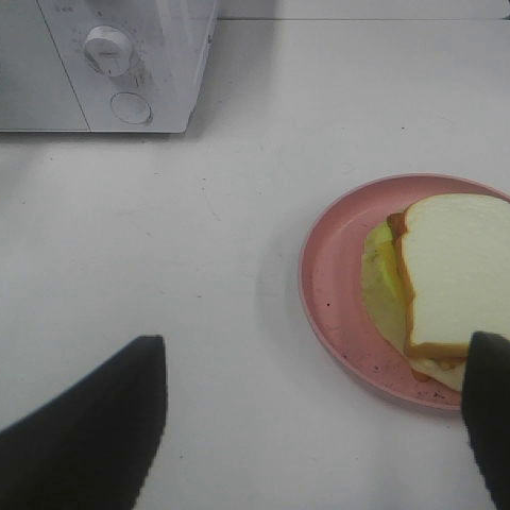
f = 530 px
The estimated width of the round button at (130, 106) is 3.5cm.
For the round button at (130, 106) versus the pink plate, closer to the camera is the pink plate.
